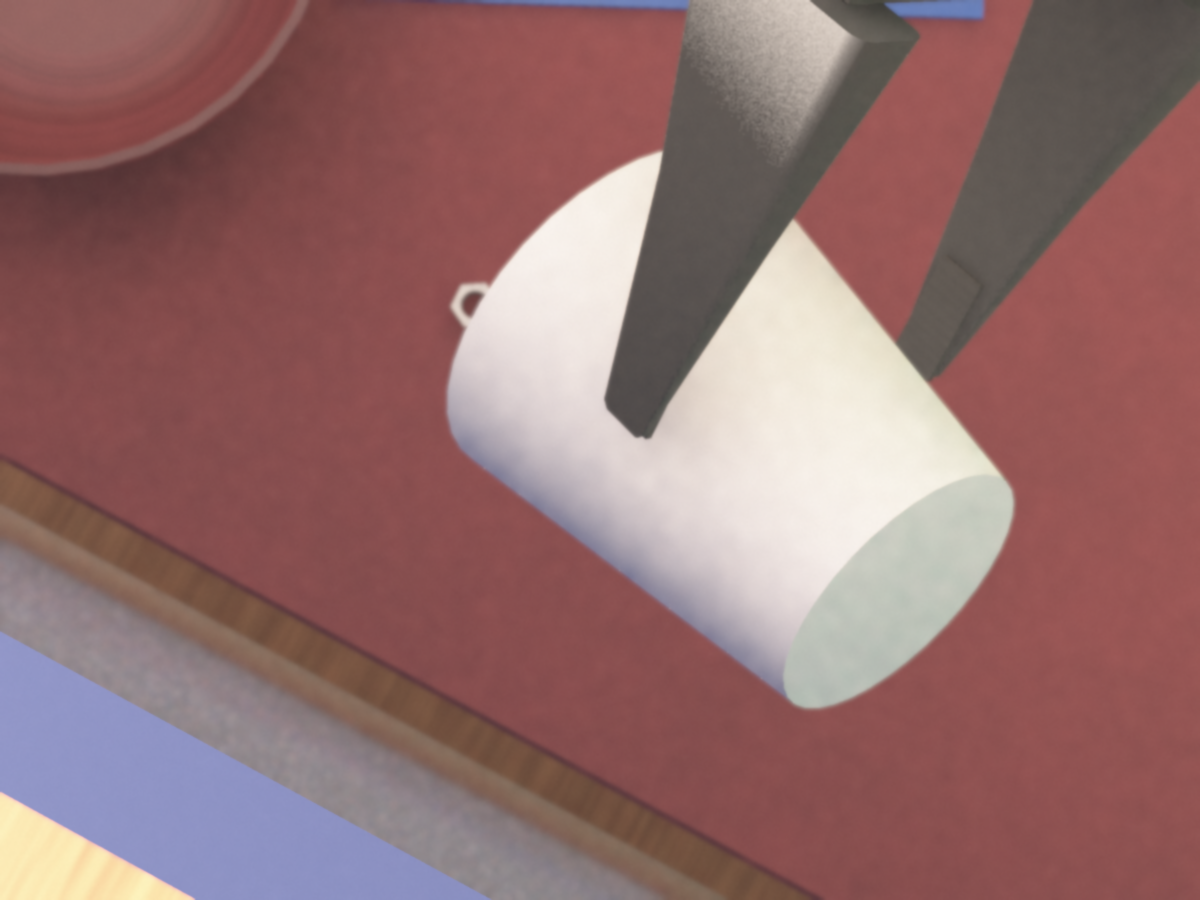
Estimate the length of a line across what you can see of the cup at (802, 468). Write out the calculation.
True span ≈ 12.2 cm
Opposite edges: (518, 252), (969, 595)
Span in the image = sqrt((969 - 518)^2 + (595 - 252)^2) = 567 px
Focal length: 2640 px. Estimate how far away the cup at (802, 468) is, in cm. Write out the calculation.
Distance = focal length * true span / span in the image = 2640 * 12.2 / 567 = 56.8 cm
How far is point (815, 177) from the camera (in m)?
0.479
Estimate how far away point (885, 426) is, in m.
0.529
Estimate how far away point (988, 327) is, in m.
0.820
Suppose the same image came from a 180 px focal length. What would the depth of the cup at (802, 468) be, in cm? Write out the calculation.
Distance = focal length * true span / span in the image = 180 * 12.2 / 567 = 3.9 cm
